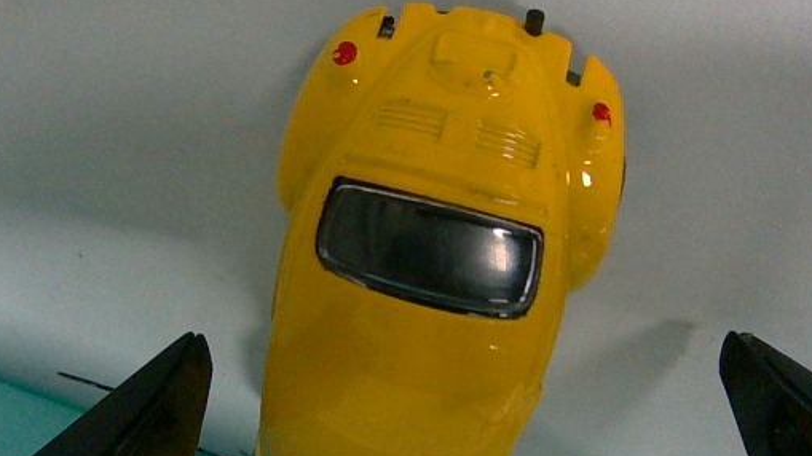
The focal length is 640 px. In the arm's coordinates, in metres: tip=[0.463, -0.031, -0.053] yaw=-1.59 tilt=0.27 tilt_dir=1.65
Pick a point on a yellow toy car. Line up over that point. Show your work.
Yellow toy car: at (423, 292)
Going straight down, the gripper lands at: (454, 337)
Offset right in the image ≈ -0.002 m
Offset up in the image ≈ 0.023 m
Image right, in the arm's axes = (cos(yaw), sin(yaw)) = (cos(-1.59), sin(-1.59)) = (-0.019, -1.000)
Image up, in the arm's axes = (-sin(yaw), cos(yaw)) = (1.000, -0.019)
Move = offset right * image right + offset up * image up = -0.002 * (-0.019, -1.000) + 0.023 * (1.000, -0.019) = (0.023, 0.002) m
New position = tip + move = (0.463, -0.031) + (0.023, 0.002) = (0.486, -0.029) m
Distance to move = sqrt(0.023^2 + 0.002^2) = 0.023 m
Lined up before the move (within 0.02 m)? 0.023 >= 0.02, so no
